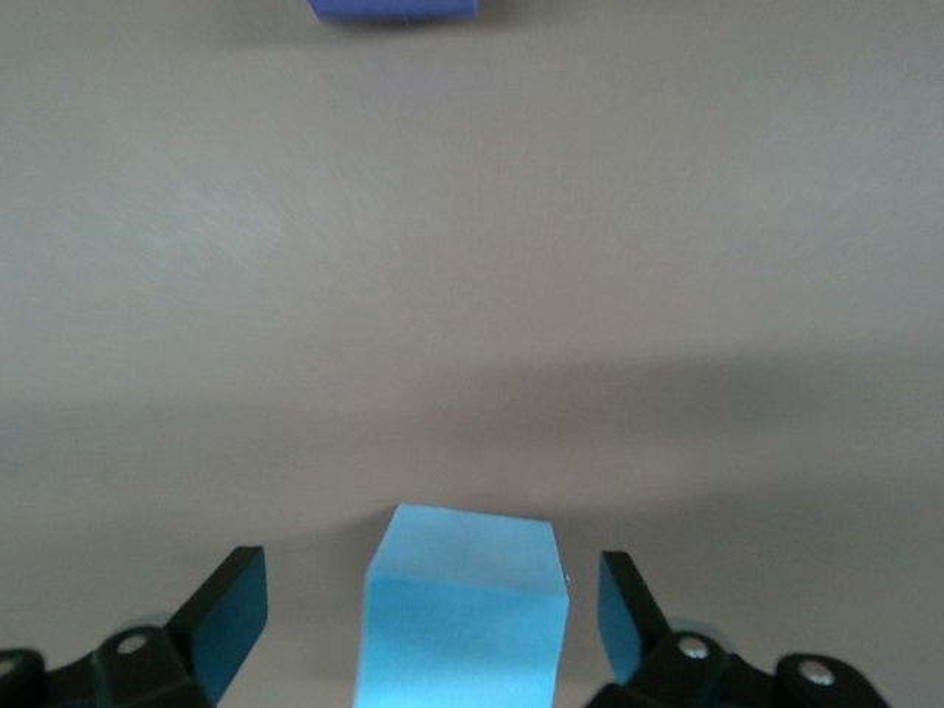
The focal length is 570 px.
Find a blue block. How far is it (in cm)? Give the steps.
Pixel: (465, 605)
Edges: (363, 604), (565, 624)
Apparent span = sqrt((565 - 363)^2 + (624 - 604)^2) = 203 px
True span ≈ 5.7 cm
Distance from the camera = focal length * true span / apparent span = 570 * 5.7 / 203 = 16.0 cm
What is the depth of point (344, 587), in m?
0.222
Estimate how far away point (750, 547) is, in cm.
21.6
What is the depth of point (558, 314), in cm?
21.0
